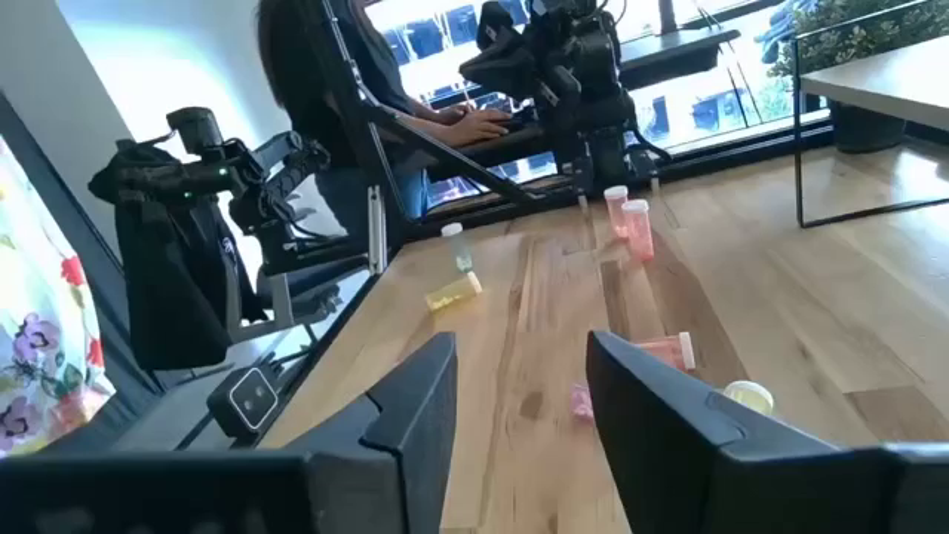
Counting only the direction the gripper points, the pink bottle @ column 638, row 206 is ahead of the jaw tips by 0.396 meters.
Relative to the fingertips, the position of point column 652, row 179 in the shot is higher.
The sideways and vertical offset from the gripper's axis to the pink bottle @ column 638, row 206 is 0.149 meters right and 0.062 meters down.
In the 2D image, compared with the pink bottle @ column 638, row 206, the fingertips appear lower.
